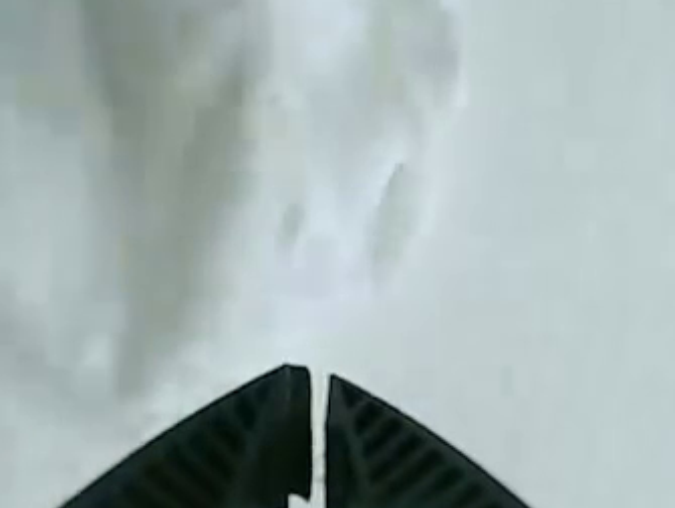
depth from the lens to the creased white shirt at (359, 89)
8.0in
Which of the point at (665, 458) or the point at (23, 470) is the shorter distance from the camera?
the point at (23, 470)
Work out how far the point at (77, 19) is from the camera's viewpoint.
7.4in
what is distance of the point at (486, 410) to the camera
8.4in
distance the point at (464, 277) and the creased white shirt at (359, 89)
1.9in
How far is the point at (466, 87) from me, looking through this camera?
8.2in
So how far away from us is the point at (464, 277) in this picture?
8.3in
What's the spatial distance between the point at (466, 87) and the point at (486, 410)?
3.0in
